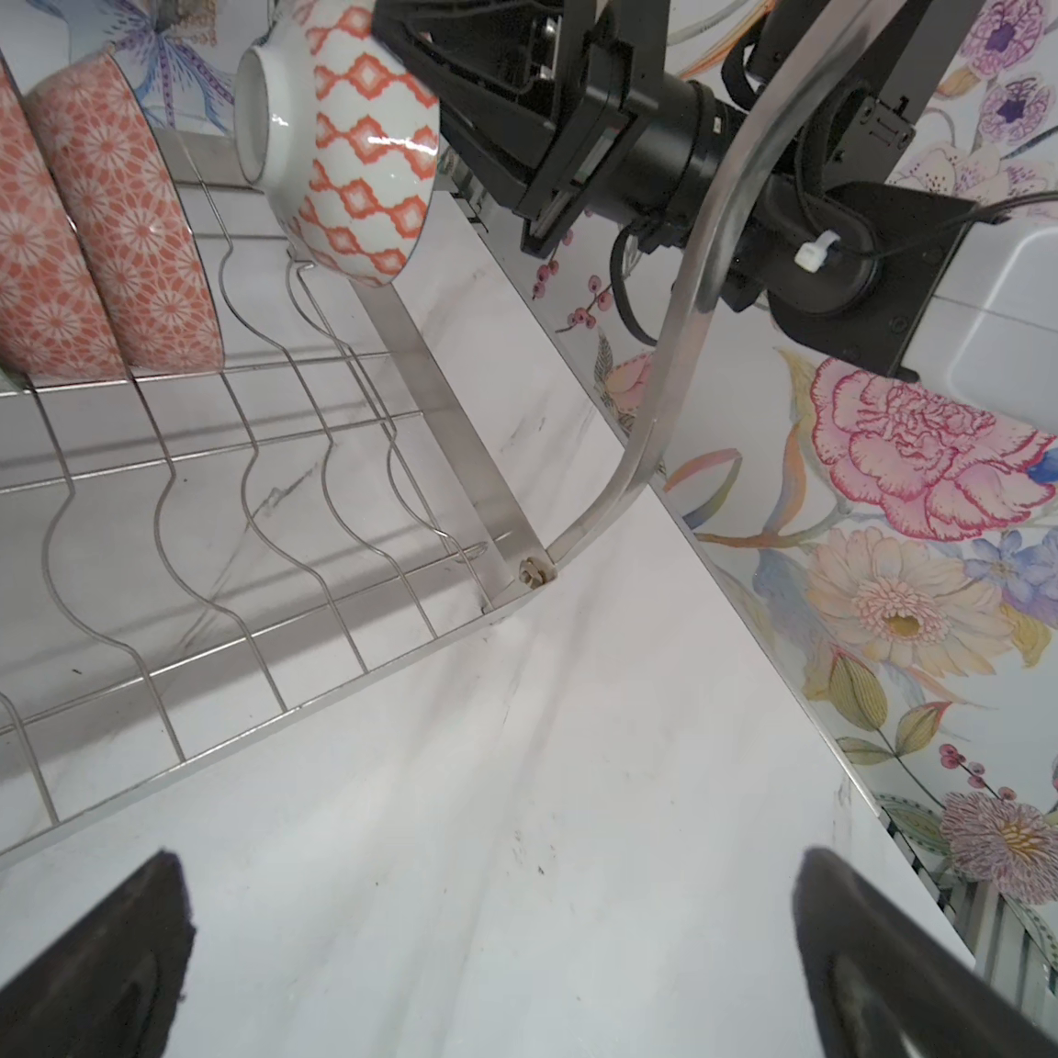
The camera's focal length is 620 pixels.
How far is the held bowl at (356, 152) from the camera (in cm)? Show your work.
Real size ≈ 7.9 cm
Edge pixels: (238, 142), (439, 142)
Size in pixels = 439 - 238 = 201 px
Distance from the camera = focal length * real size / size in pixels = 620 * 7.9 / 201 = 24.4 cm
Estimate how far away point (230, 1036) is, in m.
0.224
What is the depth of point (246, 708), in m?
0.277
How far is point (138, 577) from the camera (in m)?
0.278
